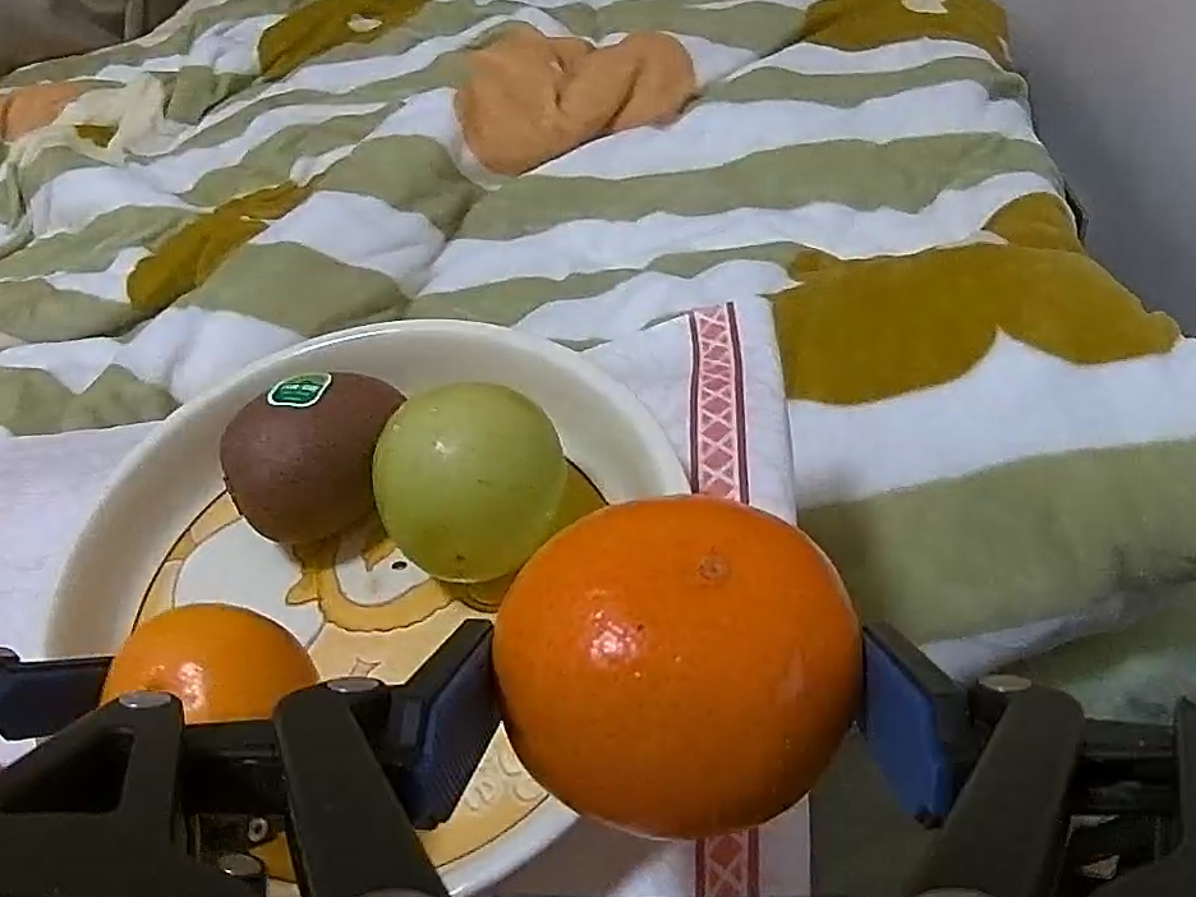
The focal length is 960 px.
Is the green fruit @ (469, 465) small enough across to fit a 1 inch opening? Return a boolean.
False
